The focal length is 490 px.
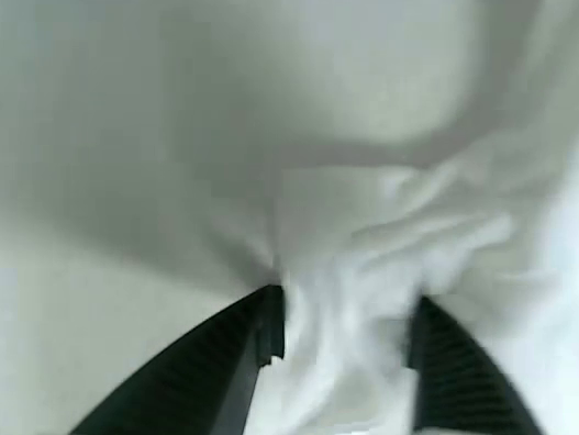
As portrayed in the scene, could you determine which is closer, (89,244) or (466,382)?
(466,382)

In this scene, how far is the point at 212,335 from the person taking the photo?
0.360ft

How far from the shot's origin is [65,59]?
0.305ft

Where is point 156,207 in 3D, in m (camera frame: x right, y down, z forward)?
(-0.029, -0.002, 0.109)

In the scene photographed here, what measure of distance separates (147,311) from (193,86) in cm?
6.0

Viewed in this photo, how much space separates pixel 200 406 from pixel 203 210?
4.2 centimetres

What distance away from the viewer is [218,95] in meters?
0.095

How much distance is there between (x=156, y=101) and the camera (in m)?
0.096

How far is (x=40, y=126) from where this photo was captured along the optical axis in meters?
0.101

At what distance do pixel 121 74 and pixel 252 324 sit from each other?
60 mm

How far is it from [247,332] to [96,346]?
0.155 ft

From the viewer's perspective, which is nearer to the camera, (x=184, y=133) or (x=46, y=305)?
(x=184, y=133)

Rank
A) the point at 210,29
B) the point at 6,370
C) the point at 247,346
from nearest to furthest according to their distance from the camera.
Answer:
1. the point at 210,29
2. the point at 247,346
3. the point at 6,370

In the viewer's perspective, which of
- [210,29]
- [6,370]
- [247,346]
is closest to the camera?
[210,29]

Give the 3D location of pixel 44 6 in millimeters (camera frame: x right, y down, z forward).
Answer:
(-42, -36, 88)

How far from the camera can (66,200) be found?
10.9cm

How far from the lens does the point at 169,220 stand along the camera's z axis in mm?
111

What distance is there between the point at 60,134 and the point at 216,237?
38mm

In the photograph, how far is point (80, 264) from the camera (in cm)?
11.8

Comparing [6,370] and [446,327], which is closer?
[446,327]

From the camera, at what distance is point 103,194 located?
108 millimetres

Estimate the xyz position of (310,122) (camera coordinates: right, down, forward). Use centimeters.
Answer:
(0.4, -1.9, 10.2)

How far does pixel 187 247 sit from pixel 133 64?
1.65 inches
